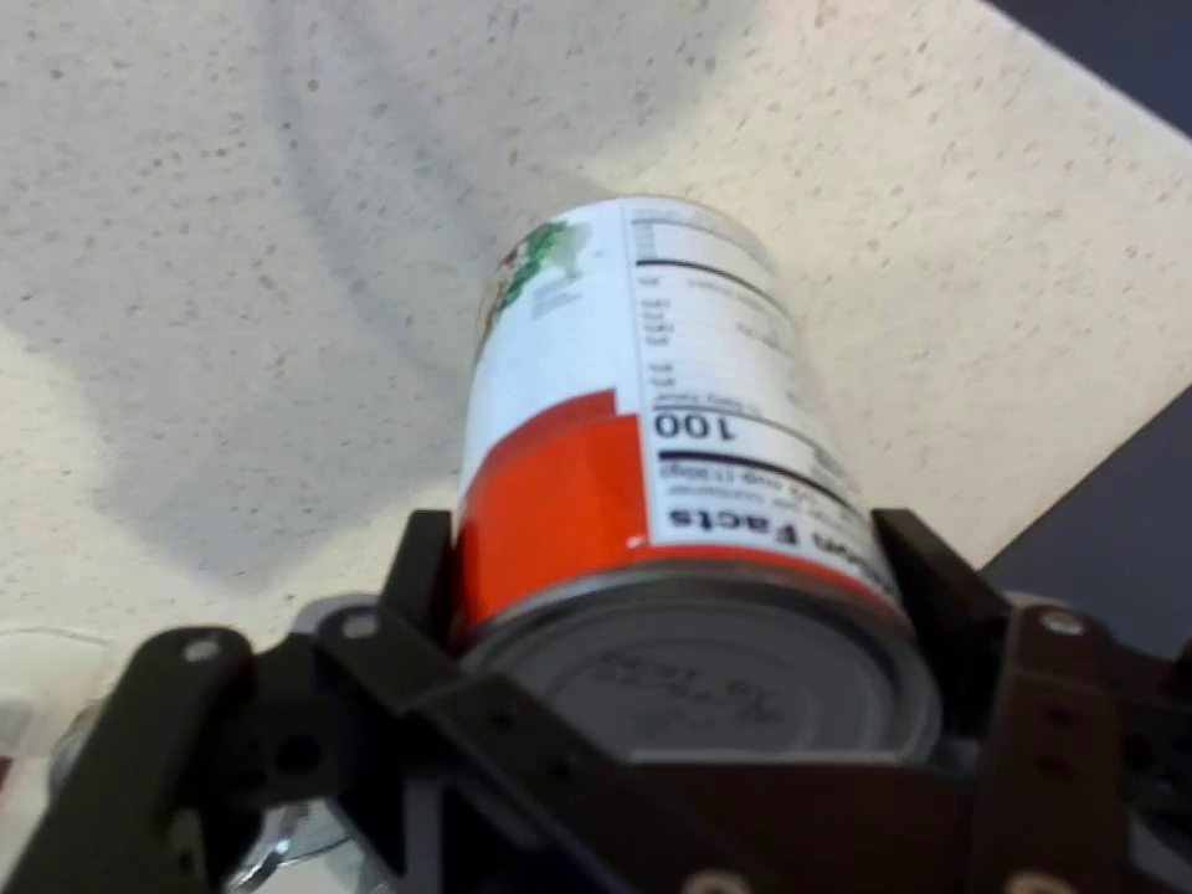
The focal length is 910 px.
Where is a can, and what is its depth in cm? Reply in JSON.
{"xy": [683, 604], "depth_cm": 12.1}
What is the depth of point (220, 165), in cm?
27.1
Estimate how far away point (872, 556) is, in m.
0.132
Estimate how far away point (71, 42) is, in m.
0.246
